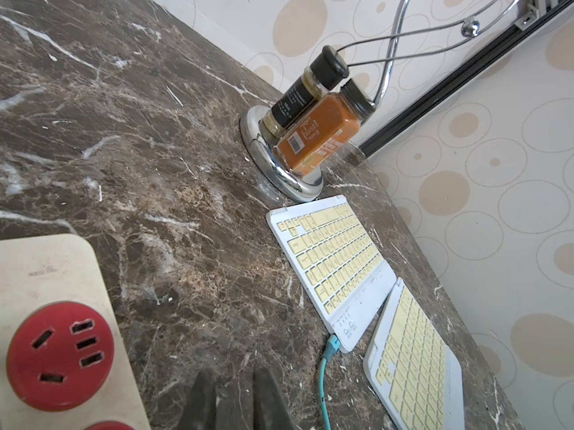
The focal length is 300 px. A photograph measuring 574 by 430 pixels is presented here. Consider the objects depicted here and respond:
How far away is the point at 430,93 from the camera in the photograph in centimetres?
85.0

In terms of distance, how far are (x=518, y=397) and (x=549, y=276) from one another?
0.753 ft

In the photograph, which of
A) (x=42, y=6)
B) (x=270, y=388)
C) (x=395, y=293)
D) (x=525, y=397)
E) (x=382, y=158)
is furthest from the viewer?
(x=382, y=158)

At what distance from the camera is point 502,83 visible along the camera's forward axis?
31.11 inches

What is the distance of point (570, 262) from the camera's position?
675 mm

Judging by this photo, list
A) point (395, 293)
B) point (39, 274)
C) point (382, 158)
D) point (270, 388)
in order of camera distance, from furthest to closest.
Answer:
point (382, 158), point (395, 293), point (39, 274), point (270, 388)

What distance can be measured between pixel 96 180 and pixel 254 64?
47.5 cm

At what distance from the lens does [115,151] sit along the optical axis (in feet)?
0.677

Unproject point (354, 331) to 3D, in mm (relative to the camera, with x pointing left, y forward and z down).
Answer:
(-64, 321, 110)

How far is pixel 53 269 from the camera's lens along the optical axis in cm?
11.1

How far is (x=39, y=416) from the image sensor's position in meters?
0.086

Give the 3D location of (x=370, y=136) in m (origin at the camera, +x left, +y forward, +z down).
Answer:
(-0.228, 0.918, -0.209)

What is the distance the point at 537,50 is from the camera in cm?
76.4

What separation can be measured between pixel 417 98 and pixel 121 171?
2.758 feet

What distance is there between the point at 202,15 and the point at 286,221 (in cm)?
36.8

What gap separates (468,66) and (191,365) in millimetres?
901

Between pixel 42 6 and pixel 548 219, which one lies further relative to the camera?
pixel 548 219

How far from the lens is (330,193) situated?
1.666 feet

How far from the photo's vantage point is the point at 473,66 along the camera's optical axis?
80.5 cm

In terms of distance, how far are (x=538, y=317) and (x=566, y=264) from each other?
10.6 centimetres

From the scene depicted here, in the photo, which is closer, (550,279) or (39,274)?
(39,274)

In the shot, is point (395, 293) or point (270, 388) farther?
point (395, 293)

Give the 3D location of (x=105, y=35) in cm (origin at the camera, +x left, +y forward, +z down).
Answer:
(17.9, 26.9, -16.6)
